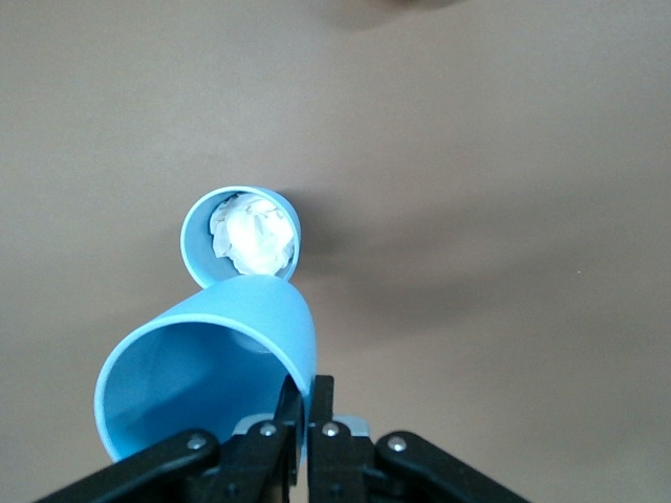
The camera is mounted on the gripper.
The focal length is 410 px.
### How far is the point at (226,50) away from the standing cup located at (241,235)? Tell me briefly.
Best guess: 0.160 m.

### Depth estimate for the standing cup located at (241,235), please. Tell me briefly.
0.322 m from the camera.

### Give the 3D distance separating the point at (639,51) and the point at (291,110). Answer in a sentence.
I'd say 0.299 m.

### distance from camera to the point at (291,110)? Tell me briefly.
Maybe 0.352 m.

### From this vantage point, how far off is the point at (639,51)? Tell me briefly.
Looks like 0.342 m.

